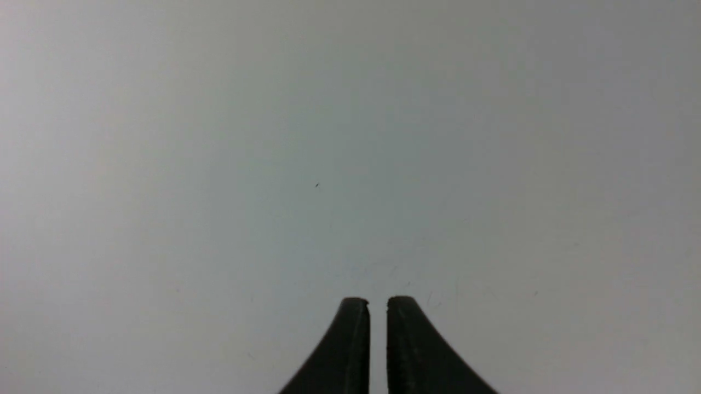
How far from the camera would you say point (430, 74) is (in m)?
0.286

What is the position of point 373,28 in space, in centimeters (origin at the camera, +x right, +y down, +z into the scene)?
(0.7, -10.3, 28.9)

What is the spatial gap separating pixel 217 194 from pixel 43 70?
0.135 m

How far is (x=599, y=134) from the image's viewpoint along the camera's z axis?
0.280 metres

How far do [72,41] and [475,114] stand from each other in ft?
0.817

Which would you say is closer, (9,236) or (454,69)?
(454,69)

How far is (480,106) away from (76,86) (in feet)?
0.805

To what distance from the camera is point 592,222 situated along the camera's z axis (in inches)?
11.12

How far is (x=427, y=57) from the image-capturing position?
28.6 centimetres

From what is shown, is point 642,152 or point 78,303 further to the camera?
point 78,303

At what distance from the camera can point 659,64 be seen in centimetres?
27.7

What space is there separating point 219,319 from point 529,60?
0.780ft

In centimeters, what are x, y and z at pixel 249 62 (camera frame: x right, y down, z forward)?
(-6.6, -8.6, 29.6)

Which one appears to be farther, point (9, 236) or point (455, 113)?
point (9, 236)

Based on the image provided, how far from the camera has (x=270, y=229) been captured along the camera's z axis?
0.299 m

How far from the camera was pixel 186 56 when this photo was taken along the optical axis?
300mm

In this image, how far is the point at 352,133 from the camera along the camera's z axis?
0.291 metres

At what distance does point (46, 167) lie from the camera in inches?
12.34

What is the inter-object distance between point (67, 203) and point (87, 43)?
0.100 m

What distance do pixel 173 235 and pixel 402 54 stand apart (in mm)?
175

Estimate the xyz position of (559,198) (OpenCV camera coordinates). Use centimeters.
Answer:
(11.3, -0.4, 28.4)
